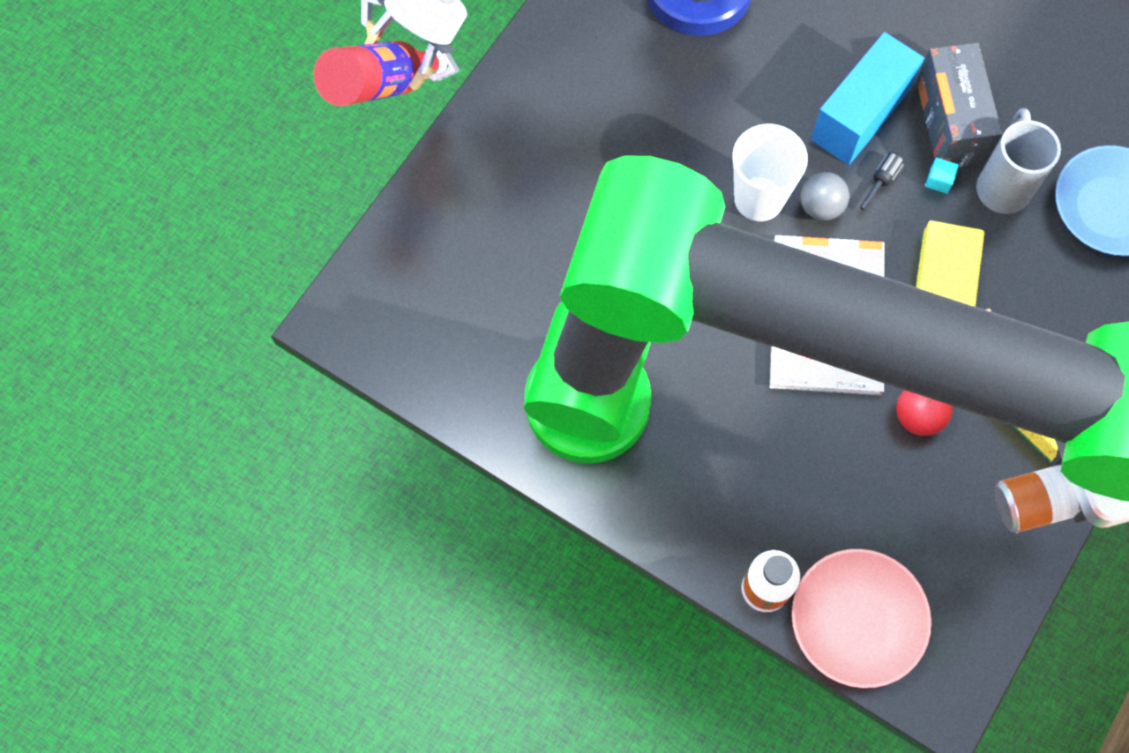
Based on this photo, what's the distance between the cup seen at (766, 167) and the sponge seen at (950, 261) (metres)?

0.24

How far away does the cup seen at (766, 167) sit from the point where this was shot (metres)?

1.65

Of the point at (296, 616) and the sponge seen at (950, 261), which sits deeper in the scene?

point at (296, 616)

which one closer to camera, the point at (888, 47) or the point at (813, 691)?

point at (888, 47)

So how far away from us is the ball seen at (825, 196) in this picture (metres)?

1.61

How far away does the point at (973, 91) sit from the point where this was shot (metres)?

1.63

